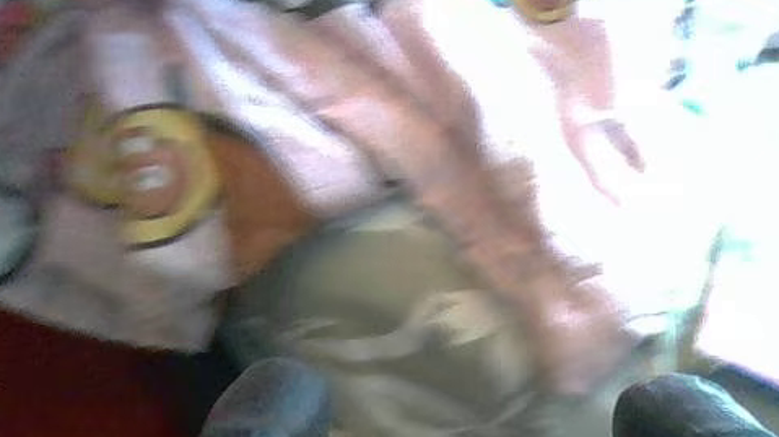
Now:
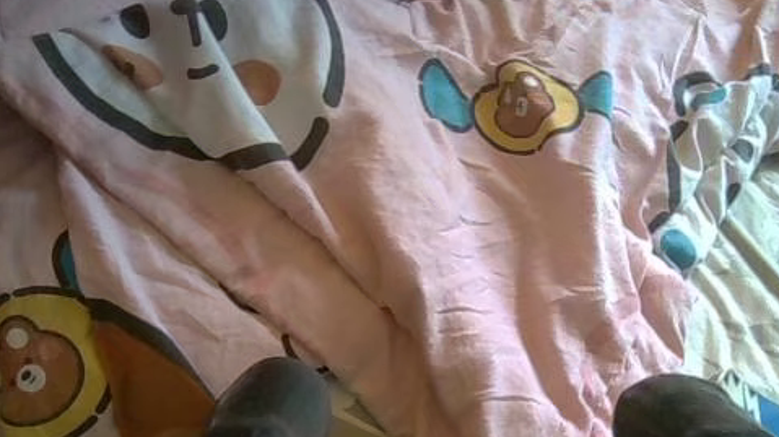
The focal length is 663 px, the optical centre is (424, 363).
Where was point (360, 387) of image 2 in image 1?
[429, 197]
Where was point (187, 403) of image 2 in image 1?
[284, 204]
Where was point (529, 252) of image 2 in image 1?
[566, 91]
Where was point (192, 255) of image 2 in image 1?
[282, 85]
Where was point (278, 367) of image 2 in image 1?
on the gripper
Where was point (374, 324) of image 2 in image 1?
[439, 141]
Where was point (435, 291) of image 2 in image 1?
[491, 105]
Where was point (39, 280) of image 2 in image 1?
[157, 99]
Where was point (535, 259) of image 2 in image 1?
[572, 96]
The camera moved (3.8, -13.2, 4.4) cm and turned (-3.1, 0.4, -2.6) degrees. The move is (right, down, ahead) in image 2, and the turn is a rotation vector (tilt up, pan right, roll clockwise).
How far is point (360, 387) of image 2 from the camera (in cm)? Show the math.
Match in image 1: (429, 197)
Lens distortion: small
With the camera's turn undone = (429, 197) rotated by (3.1, -0.4, 2.6) degrees = (433, 159)
Parallax in y = 159 - 387 = -228 px
Pixels from centre = 159 - 363 = -204 px
Depth = (focal length × move down - pixels from centre × move ahead) / parallax = (663 × (-13.2) - (-204) × 4.4) / (-228) = (-8751.6 - (-897.6)) / (-228) = -7854 / (-228) = 34.4 cm
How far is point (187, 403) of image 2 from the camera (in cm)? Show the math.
Match in image 1: (284, 204)
Lens distortion: small
With the camera's turn undone = (284, 204) rotated by (3.1, -0.4, 2.6) degrees = (285, 159)
Parallax in y = 159 - 403 = -244 px
Pixels from centre = 159 - 363 = -204 px
Depth = (focal length × move down - pixels from centre × move ahead) / parallax = (663 × (-13.2) - (-204) × 4.4) / (-244) = (-8751.6 - (-897.6)) / (-244) = -7854 / (-244) = 32.2 cm
